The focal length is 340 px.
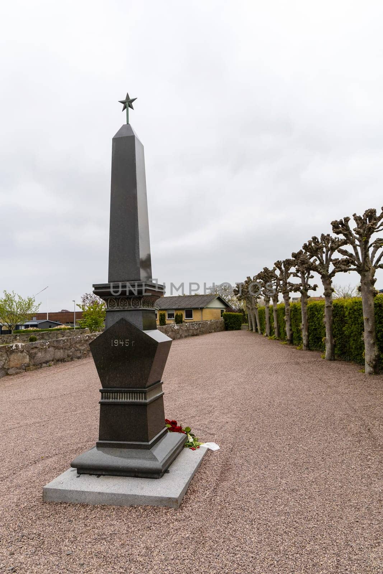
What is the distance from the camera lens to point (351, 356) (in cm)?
941

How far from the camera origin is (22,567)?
6.68 feet

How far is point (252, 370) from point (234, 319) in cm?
2767

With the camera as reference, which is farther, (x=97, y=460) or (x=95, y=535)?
(x=97, y=460)

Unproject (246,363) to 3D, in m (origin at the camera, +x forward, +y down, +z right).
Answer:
(10.08, 2.27, 1.63)

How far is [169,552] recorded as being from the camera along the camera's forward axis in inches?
83.0

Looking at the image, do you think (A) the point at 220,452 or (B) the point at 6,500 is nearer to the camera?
(B) the point at 6,500

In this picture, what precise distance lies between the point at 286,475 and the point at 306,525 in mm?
724

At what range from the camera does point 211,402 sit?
5883 mm

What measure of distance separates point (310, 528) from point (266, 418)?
8.36 feet

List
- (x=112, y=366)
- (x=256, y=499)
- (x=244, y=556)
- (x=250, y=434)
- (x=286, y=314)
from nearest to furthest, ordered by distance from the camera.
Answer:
(x=244, y=556)
(x=256, y=499)
(x=112, y=366)
(x=250, y=434)
(x=286, y=314)

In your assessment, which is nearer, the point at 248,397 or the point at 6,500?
the point at 6,500

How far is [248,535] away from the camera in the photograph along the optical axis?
2.24 meters

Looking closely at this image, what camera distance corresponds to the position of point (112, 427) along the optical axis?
319 cm

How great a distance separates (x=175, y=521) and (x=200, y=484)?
23.2 inches

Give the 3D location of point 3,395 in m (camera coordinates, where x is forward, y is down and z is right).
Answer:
(7.38, 2.36, -4.09)

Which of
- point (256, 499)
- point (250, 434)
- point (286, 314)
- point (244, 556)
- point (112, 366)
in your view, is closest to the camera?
point (244, 556)

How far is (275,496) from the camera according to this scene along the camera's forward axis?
2.70 m

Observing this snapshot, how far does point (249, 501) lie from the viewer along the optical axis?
8.66 feet

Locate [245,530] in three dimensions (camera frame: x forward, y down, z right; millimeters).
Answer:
(2287, 1640, 362)

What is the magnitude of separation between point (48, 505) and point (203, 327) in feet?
81.6

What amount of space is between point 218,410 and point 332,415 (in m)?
1.66

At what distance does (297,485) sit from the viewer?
287 cm
